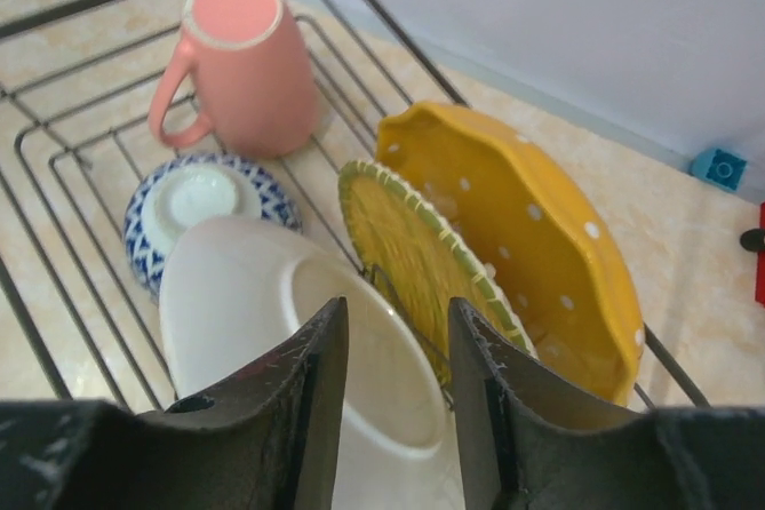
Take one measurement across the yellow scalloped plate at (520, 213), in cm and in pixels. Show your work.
Real size ≈ 14.4 cm
Edge pixels: (420, 103), (637, 368)
Apparent size = √((637 − 420)² + (368 − 103)²) = 343 px
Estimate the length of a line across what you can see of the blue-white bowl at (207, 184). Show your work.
Real size ≈ 9.6 cm
Edge pixels: (126, 245), (273, 179)
Apparent size = √((273 − 126)² + (245 − 179)²) = 161 px
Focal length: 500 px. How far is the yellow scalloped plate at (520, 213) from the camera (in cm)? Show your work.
Distance from the camera = focal length × real size / apparent size = 500 × 14.4 / 343 = 21.0 cm
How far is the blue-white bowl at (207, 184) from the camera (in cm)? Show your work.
Distance from the camera = focal length × real size / apparent size = 500 × 9.6 / 161 = 29.8 cm
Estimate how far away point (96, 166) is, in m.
0.375
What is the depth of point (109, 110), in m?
0.393
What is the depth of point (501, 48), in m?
0.450
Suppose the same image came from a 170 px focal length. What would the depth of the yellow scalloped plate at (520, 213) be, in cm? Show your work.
Distance from the camera = focal length × real size / apparent size = 170 × 14.4 / 343 = 7.1 cm
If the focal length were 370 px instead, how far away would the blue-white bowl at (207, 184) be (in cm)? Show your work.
Distance from the camera = focal length × real size / apparent size = 370 × 9.6 / 161 = 22.1 cm
